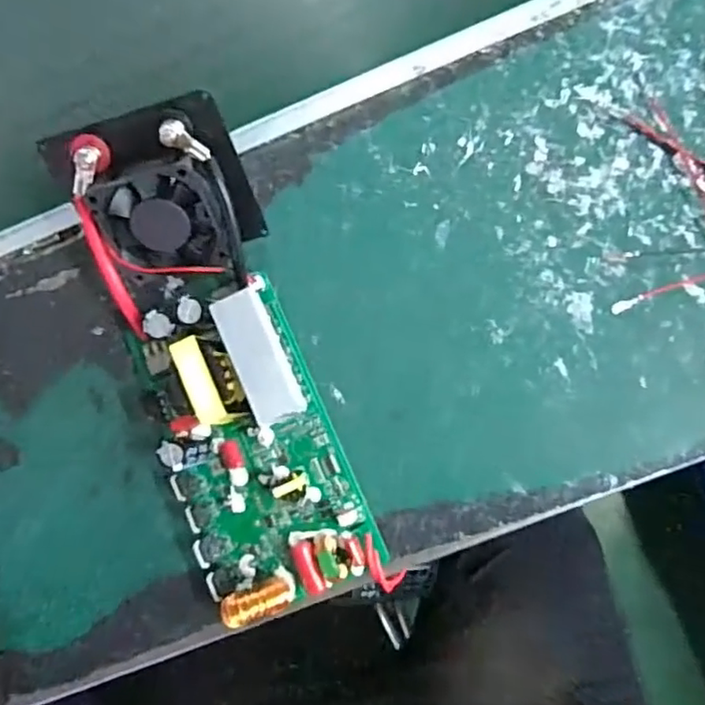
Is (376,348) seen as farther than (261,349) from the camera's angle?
Yes

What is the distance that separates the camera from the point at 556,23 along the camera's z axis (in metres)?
0.38

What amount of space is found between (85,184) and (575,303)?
0.916 ft

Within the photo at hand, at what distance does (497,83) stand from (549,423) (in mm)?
205

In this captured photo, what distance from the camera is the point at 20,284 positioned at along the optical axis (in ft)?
1.33

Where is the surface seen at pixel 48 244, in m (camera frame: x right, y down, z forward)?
(-0.199, -0.071, 0.407)

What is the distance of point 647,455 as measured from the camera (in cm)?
35.0

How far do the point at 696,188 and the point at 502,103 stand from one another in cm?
12.1

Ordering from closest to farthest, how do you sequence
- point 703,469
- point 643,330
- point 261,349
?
point 261,349, point 643,330, point 703,469

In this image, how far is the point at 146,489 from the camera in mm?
383

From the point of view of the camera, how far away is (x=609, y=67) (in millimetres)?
368

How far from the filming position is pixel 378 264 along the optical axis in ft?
1.23

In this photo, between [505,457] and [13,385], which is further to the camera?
[13,385]

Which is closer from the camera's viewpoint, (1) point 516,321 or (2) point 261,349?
(2) point 261,349

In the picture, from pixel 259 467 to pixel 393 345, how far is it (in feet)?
0.35

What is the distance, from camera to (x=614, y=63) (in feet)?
1.21

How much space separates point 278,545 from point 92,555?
4.68 inches

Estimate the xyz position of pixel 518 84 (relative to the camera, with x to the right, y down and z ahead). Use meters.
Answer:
(0.100, -0.161, 0.374)

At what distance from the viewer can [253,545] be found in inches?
14.51

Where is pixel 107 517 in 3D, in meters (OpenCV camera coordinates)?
(-0.151, 0.102, 0.384)

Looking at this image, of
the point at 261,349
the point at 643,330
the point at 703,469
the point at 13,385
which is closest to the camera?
the point at 261,349

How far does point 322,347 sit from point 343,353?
13 millimetres

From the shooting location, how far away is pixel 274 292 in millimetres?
379
